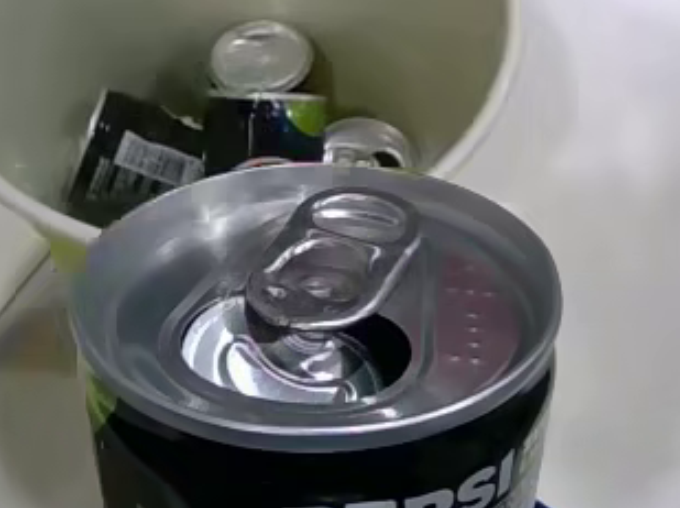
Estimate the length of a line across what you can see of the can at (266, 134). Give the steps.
Real span ≈ 5.0 cm
Edges: (205, 134), (322, 134)
Span in the image = 322 - 205 = 117 px
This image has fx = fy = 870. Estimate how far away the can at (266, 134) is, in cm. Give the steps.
Distance from the camera = focal length × real span / span in the image = 870 × 5.0 / 117 = 37.2 cm
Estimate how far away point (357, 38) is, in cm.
40.9
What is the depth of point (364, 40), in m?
0.41
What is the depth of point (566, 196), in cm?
52.4
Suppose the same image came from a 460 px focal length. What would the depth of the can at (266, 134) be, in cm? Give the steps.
Distance from the camera = focal length × real span / span in the image = 460 × 5.0 / 117 = 19.7 cm
